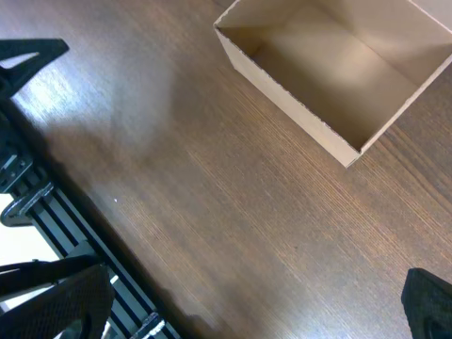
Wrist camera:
1. How big is the sideways gap from the hand to the box @ x=342, y=57, and which way in cm?
Right: 10.2 centimetres
2. In the approach direction, what's the distance between the fingertips and the box @ x=342, y=57 in cm?
33.4 centimetres
3. In the picture from the camera on the wrist, what's the up/down difference between the box @ x=342, y=57 and the gripper's direction line in cm?
Up: 3.9 centimetres
